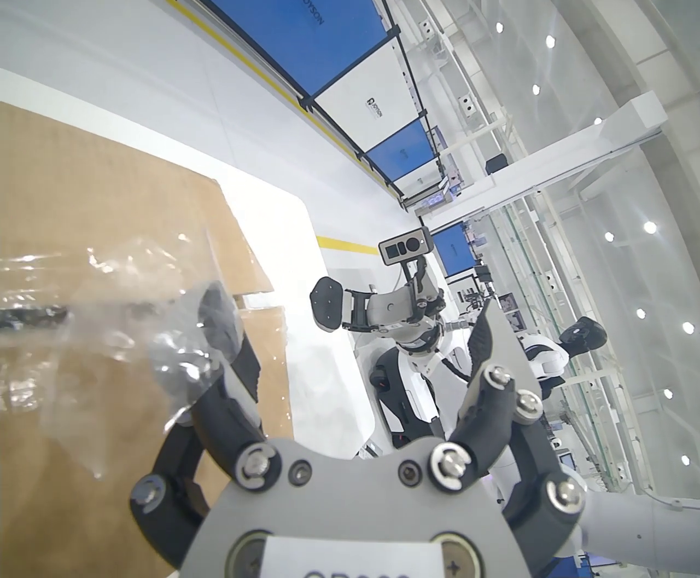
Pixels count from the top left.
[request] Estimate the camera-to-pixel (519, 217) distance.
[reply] 5.84 m, roughly.
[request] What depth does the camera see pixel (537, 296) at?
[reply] Roughly 5.62 m.
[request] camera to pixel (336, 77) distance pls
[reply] Maybe 2.49 m.
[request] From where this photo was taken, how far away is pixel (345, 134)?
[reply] Estimated at 3.25 m.
